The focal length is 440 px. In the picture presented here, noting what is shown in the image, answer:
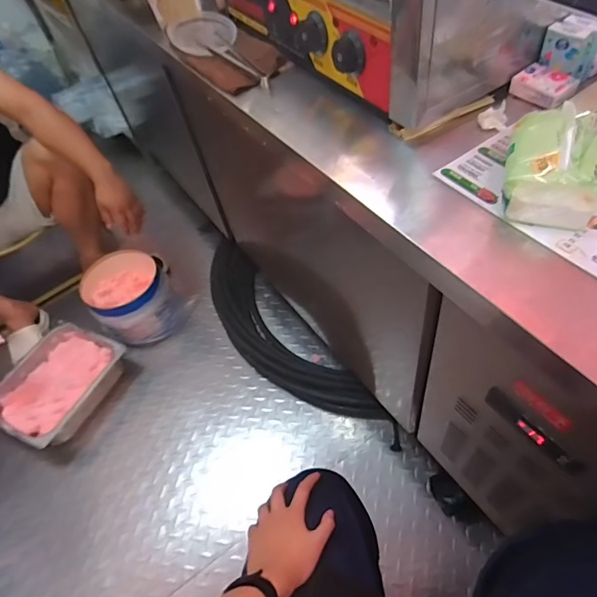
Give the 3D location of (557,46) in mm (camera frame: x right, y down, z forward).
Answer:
(364, -352, 592)

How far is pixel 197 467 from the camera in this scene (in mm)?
1161

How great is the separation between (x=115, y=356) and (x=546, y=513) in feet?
3.838

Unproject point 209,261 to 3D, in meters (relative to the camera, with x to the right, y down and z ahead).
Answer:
(-0.310, -0.129, 1.614)

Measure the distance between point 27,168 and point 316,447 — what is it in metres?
1.081

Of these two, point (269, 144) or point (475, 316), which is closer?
point (475, 316)

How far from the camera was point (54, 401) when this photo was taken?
1.273 meters

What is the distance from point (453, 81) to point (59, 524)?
1.322 metres

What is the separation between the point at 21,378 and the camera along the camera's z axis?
1.333 m

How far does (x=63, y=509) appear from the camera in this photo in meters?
1.175

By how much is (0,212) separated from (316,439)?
112.8 cm

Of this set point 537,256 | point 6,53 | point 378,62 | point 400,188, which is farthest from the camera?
point 6,53

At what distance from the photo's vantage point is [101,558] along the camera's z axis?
1.064 m

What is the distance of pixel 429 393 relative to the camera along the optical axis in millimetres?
741

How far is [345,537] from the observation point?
573mm

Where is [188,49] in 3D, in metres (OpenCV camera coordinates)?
(-0.190, -0.440, 0.817)

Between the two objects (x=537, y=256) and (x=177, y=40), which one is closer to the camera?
(x=537, y=256)

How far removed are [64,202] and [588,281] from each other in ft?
4.434

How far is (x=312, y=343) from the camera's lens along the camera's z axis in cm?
133.8

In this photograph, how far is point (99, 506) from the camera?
1155mm

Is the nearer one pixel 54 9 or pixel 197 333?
pixel 197 333

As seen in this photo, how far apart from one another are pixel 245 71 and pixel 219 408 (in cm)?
86.7

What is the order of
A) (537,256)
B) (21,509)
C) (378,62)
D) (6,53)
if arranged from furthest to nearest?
(6,53)
(21,509)
(378,62)
(537,256)
